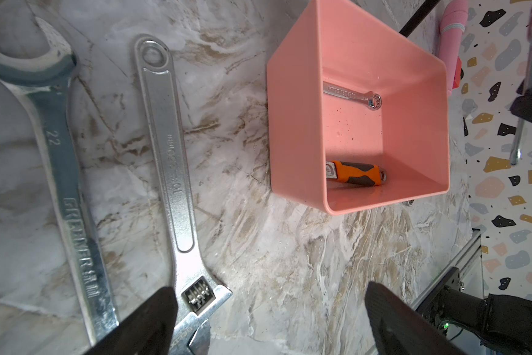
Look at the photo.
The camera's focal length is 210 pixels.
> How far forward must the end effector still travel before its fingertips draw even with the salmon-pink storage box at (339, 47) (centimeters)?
About 18cm.
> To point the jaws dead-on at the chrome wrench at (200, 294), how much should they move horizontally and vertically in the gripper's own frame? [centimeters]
Left 6cm and down 7cm.
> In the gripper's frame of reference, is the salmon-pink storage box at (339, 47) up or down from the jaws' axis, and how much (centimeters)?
Up 10cm.
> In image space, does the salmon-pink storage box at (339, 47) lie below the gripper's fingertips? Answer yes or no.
No.
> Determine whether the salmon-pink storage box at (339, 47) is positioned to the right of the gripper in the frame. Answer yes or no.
Yes.
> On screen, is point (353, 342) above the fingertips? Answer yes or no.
No.
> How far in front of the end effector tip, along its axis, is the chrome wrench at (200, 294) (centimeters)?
About 5cm.
